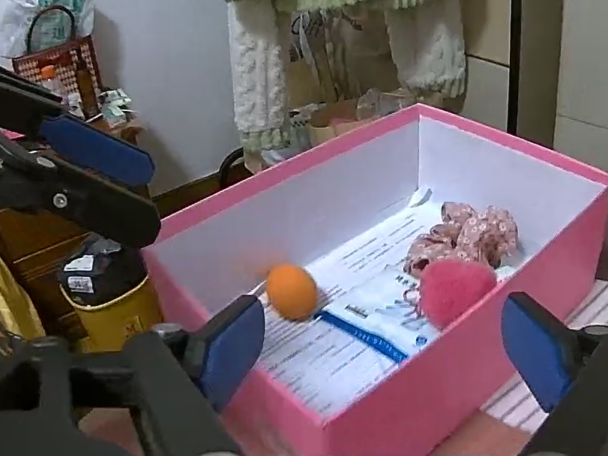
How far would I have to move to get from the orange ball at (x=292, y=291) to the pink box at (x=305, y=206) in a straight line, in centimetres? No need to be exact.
roughly 8 centimetres
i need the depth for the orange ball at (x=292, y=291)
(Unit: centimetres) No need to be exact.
roughly 42 centimetres
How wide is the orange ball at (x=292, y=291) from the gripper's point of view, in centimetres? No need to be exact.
roughly 4 centimetres
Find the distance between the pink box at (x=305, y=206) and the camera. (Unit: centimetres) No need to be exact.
roughly 46 centimetres
